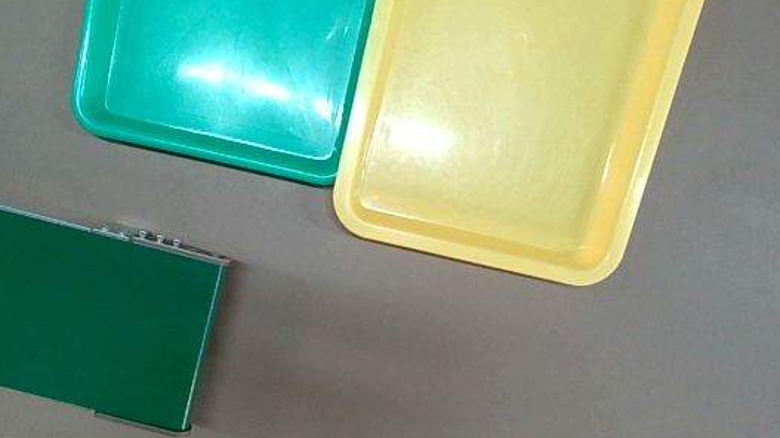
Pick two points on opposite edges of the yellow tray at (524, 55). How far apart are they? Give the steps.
True size ≈ 26.4 cm
Edges: (369, 40), (667, 108)
Apparent size = √((667 - 369)² + (108 - 40)²) = 306 px
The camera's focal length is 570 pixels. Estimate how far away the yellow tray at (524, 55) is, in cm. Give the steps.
Distance = focal length × true size / apparent size = 570 × 26.4 / 306 = 49.2 cm
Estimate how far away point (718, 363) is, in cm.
55.0
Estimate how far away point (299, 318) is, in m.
0.547
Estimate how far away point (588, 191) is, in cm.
52.4
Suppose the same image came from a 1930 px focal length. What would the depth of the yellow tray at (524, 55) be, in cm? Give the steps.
Distance = focal length × true size / apparent size = 1930 × 26.4 / 306 = 166.5 cm
